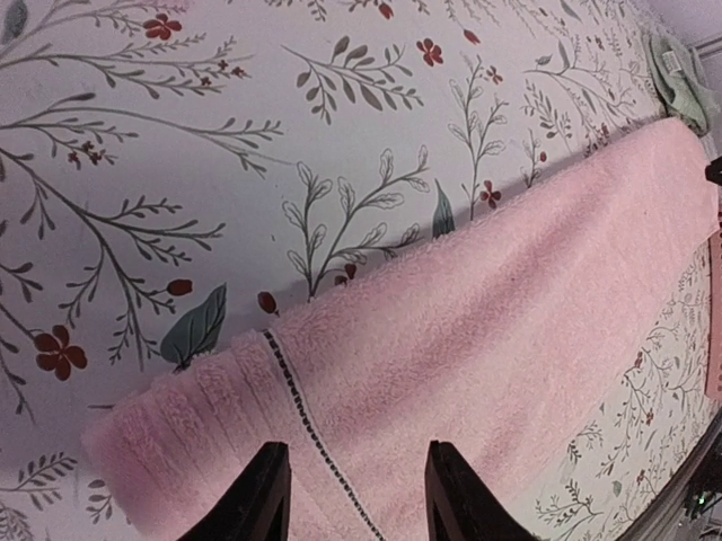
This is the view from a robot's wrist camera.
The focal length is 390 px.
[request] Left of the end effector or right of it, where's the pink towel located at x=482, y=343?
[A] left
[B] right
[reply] [B] right
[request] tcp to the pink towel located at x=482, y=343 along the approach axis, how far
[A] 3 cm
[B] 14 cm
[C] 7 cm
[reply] [C] 7 cm
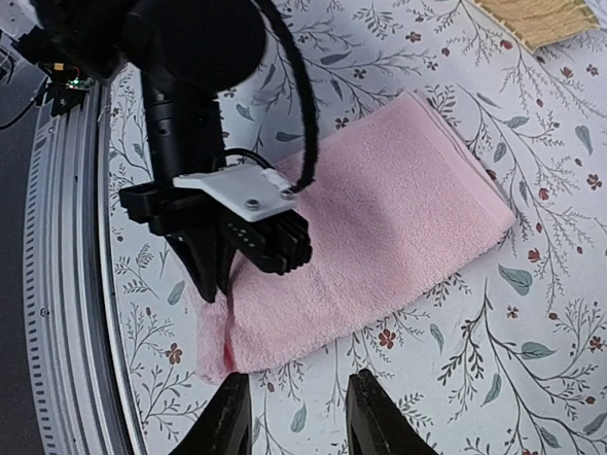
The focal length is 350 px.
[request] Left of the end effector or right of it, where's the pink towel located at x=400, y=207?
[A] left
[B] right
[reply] [B] right
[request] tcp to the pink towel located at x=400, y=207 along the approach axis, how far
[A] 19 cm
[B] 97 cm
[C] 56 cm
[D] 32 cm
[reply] [A] 19 cm
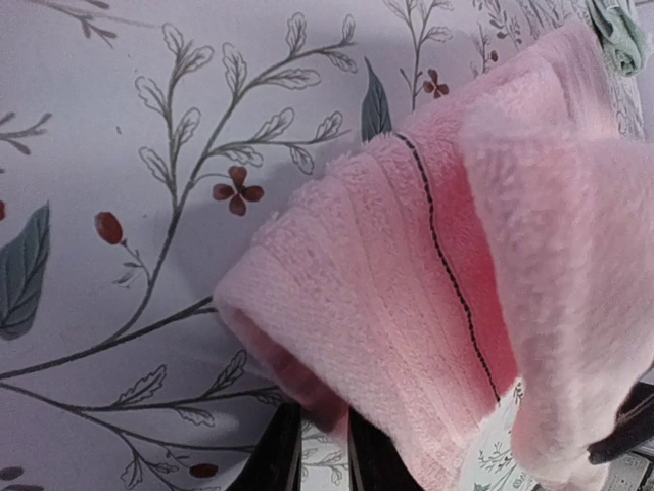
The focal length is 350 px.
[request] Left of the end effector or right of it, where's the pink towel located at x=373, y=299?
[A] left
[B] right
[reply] [B] right
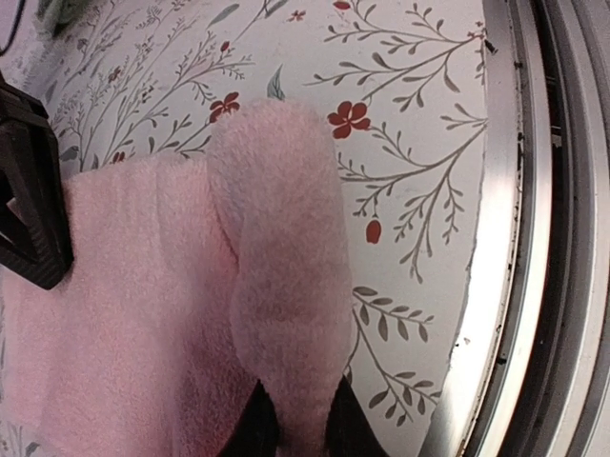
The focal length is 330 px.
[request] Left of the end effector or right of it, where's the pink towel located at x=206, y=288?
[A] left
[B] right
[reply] [A] left
